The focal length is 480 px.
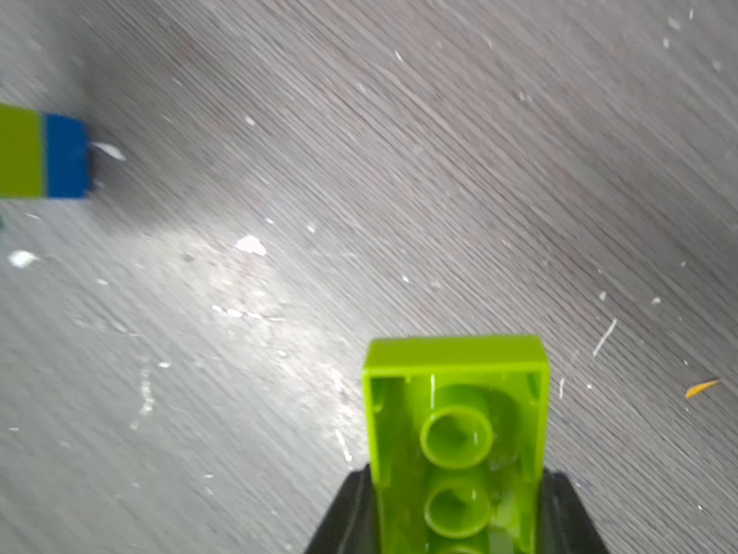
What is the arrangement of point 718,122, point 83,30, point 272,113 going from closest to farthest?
point 718,122 < point 272,113 < point 83,30

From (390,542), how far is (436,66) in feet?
0.55

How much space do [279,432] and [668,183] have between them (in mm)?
193

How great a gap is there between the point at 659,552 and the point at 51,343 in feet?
0.92

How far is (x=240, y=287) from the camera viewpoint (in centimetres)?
22.9

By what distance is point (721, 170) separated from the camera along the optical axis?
6.53 inches

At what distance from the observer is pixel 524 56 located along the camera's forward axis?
0.18 meters

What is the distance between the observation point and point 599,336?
187mm

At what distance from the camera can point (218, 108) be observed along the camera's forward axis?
0.22 metres

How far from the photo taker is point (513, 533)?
9.4cm

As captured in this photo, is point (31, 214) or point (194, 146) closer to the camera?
point (194, 146)

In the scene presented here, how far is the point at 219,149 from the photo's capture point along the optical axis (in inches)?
8.85

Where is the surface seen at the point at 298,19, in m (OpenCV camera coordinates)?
(-0.029, -0.104, 0.208)

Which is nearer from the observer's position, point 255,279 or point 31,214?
point 255,279

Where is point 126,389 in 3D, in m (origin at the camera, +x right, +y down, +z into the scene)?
(-0.104, 0.045, 0.249)

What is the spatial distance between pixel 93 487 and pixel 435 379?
0.23 metres

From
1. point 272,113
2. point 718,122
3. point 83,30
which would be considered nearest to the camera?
point 718,122

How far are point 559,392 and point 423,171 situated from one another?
103 mm

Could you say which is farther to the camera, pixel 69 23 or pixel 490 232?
pixel 69 23

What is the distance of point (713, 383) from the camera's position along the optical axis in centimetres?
17.6

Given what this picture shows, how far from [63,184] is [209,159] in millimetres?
58

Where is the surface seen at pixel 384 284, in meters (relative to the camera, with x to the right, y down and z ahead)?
(0.008, 0.002, 0.210)

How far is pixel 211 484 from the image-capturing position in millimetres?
243
